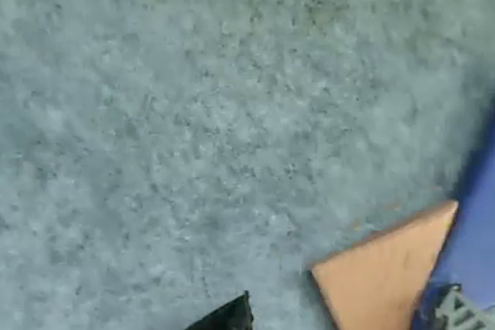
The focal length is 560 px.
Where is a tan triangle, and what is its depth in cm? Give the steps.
Position in the image: (388, 287)
Endpoints: (314, 262), (418, 302)
Span in the image = sqrt((418 - 314)^2 + (302 - 262)^2) = 111 px
Real span: about 2.5 cm
Depth = focal length * real span / span in the image = 560 * 2.5 / 111 = 12.6 cm
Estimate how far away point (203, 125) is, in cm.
12.3
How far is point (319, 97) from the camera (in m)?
0.124
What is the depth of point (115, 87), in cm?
12.1
